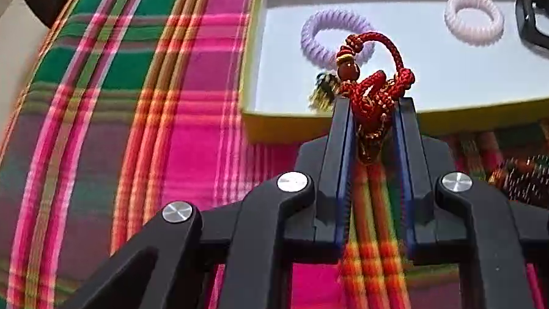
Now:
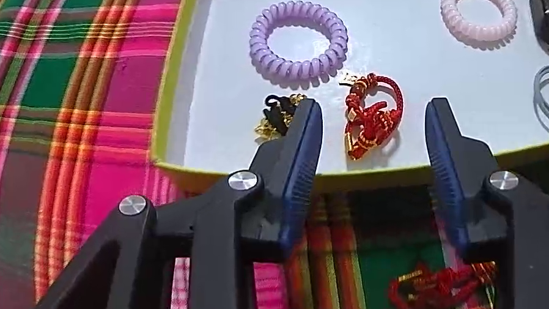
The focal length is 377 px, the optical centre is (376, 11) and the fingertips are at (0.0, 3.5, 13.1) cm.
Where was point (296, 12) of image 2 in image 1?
[335, 18]
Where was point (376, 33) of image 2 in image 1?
[395, 34]
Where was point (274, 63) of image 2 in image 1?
[320, 53]
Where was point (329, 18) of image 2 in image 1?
[360, 23]
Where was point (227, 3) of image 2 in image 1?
[279, 13]
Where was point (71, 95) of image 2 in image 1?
[151, 79]
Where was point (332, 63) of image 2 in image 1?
[364, 54]
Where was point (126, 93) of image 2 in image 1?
[201, 77]
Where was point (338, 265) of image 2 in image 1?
[372, 193]
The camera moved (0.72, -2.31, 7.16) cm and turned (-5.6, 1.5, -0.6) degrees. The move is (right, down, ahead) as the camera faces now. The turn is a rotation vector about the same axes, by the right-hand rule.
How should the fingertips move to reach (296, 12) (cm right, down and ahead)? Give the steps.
Match in image 1: (335, 18)
Lens distortion: small
Corrected for the turn = (335, 18) rotated by (5.6, -1.5, 0.6) degrees = (325, -19)
Disparity in y = -19 - 12 = -31 px
Pixels from centre = -19 - 11 = -30 px
Depth = (focal length * move down - pixels from centre * move ahead) / disparity = (377 * (-2.31) - (-30) * 7.16) / (-31) = (-870.87 - (-214.8)) / (-31) = -656.07 / (-31) = 21.2 cm
Right of the camera = (x - centre x) * depth / focal length = (296 - 376) * 21.2 / 377 = -4.5 cm
Down from the camera = (y - centre y) * depth / focal length = (12 - 11) * 21.2 / 377 = 0.1 cm
Offset = (right, down, depth) - fingertips = (-4.5, 0.1, 21.2) - (0.0, 3.5, 13.1) = (-4.5, -3.4, 8.1) cm
Between the fingers? no
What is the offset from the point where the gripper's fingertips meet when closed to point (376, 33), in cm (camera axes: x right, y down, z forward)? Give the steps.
Match in image 1: (395, 34)
Lens distortion: small
Corrected for the turn = (395, 34) rotated by (5.6, -1.5, 0.6) degrees = (385, -3)
Disparity in y = -3 - 33 = -36 px
Pixels from centre = -3 - 11 = -14 px
Depth = (focal length * move down - pixels from centre * move ahead) / disparity = (377 * (-2.31) - (-14) * 7.16) / (-36) = (-870.87 - (-100.24)) / (-36) = -770.63 / (-36) = 21.4 cm
Right of the camera = (x - centre x) * depth / focal length = (376 - 376) * 21.4 / 377 = 0.0 cm
Down from the camera = (y - centre y) * depth / focal length = (33 - 11) * 21.4 / 377 = 1.2 cm
Offset = (right, down, depth) - fingertips = (0.0, 1.2, 21.4) - (0.0, 3.5, 13.1) = (0.0, -2.3, 8.3) cm
Between the fingers? no
